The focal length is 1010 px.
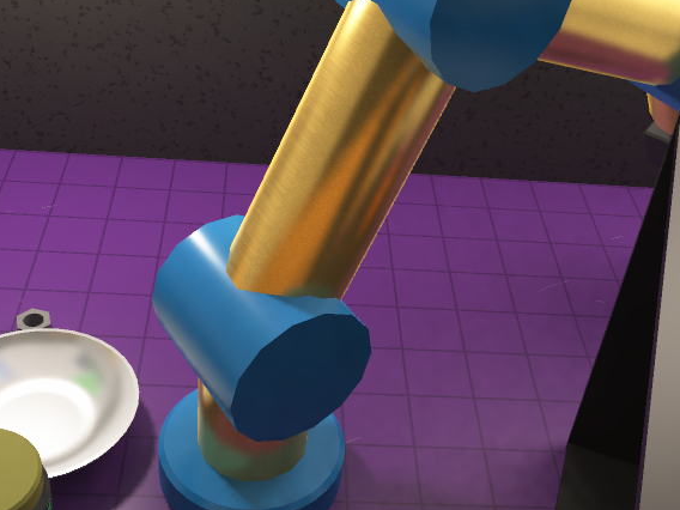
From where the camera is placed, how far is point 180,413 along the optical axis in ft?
2.389

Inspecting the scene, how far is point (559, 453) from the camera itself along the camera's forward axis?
2.557ft

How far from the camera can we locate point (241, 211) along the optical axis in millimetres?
989

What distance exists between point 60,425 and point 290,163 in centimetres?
30.2

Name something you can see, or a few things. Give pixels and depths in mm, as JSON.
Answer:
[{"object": "bowl", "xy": [37, 394], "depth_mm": 771}]

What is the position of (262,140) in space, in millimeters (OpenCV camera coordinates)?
(-80, -118, 1040)

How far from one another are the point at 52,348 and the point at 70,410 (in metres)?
0.056

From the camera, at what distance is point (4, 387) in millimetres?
771

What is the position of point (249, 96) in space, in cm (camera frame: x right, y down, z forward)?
(-9.0, -15.9, 100.8)

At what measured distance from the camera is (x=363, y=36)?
1.800 ft

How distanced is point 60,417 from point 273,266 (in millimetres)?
260

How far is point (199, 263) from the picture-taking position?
63.0 centimetres

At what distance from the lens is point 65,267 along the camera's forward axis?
2.945 ft

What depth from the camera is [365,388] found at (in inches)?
32.07

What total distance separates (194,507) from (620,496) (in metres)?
0.310
